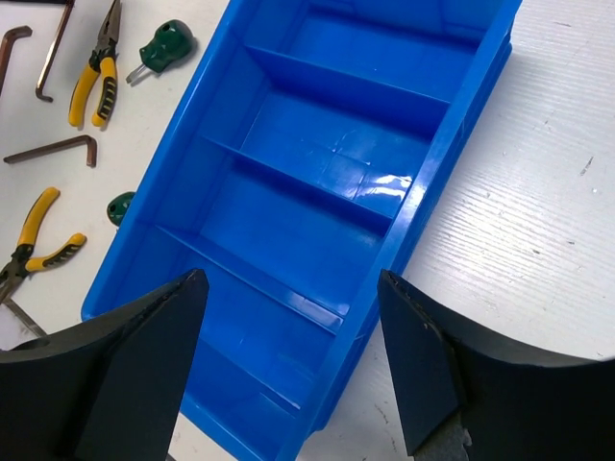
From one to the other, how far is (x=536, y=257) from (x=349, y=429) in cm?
18.4

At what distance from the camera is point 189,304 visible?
129 mm

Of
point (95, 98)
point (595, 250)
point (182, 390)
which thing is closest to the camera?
point (182, 390)

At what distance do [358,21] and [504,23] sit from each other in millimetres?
156

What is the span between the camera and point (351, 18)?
1.097 feet

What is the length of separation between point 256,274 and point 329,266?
5.9 cm

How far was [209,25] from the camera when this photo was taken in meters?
0.40

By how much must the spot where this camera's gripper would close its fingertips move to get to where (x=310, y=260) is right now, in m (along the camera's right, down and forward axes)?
(0.009, 0.004, 0.164)

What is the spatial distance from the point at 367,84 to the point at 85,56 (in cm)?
40.0

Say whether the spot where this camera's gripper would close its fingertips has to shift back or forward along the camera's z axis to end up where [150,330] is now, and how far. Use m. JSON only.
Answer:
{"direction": "back", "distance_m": 0.053}

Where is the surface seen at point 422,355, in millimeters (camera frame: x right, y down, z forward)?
(29, 31, 96)

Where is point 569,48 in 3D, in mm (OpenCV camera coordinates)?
(189, -136, 269)

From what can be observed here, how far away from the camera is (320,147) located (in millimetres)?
326

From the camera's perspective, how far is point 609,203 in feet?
0.80

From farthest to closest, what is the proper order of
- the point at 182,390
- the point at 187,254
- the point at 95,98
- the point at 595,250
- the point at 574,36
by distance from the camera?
the point at 95,98 → the point at 187,254 → the point at 574,36 → the point at 595,250 → the point at 182,390

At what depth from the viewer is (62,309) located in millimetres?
415

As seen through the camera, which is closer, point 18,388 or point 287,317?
point 18,388

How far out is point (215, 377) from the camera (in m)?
0.28

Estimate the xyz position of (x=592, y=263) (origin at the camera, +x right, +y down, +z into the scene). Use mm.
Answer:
(186, 18, 243)

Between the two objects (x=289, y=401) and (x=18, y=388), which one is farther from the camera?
(x=289, y=401)

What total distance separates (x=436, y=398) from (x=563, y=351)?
211 mm

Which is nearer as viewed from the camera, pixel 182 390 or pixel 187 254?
pixel 182 390

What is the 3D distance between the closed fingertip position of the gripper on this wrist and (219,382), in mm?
166

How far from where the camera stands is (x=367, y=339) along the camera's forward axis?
27.7 centimetres

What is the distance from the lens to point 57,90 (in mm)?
482

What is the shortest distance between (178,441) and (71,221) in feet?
0.90

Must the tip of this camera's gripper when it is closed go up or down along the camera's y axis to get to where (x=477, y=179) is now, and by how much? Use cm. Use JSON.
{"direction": "up", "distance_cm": 5.9}
